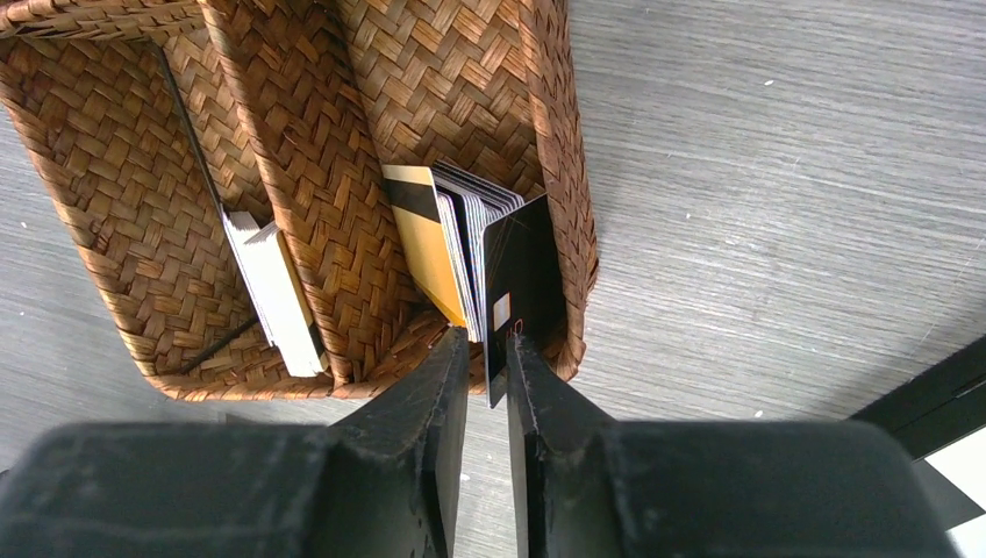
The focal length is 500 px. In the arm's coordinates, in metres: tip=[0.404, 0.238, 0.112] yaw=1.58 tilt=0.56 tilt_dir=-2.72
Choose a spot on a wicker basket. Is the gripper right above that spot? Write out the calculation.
Wicker basket: pixel (330, 90)
Where the gripper would land: (485, 337)
Offset right in the picture ≈ -0.082 m
Offset up in the picture ≈ 0.068 m
Picture right, in the arm's axes = (cos(yaw), sin(yaw)) = (cos(1.58), sin(1.58)) = (-0.009, 1.000)
Picture up, in the arm's axes = (-sin(yaw), cos(yaw)) = (-1.000, -0.009)
Move = offset right × picture right + offset up × picture up = -0.082 × (-0.009, 1.000) + 0.068 × (-1.000, -0.009) = (-0.067, -0.083) m
New position = tip + move = (0.404, 0.238) + (-0.067, -0.083) = (0.337, 0.155) m
Distance to move = √((-0.067)² + (-0.083)²) = 0.107 m
Lined up (within 0.02 m)? 0.107 ≥ 0.02, so no
